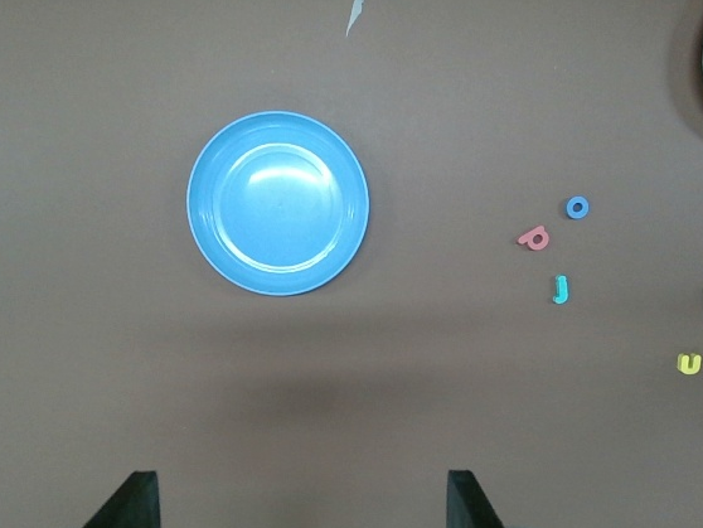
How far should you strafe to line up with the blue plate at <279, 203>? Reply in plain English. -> For the blue plate at <279, 203>: 0.054 meters to the left.
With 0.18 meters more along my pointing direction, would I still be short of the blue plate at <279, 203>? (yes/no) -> yes
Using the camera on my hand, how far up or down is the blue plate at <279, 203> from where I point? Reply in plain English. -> You need 0.133 meters up.
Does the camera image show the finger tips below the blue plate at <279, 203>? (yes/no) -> Yes.
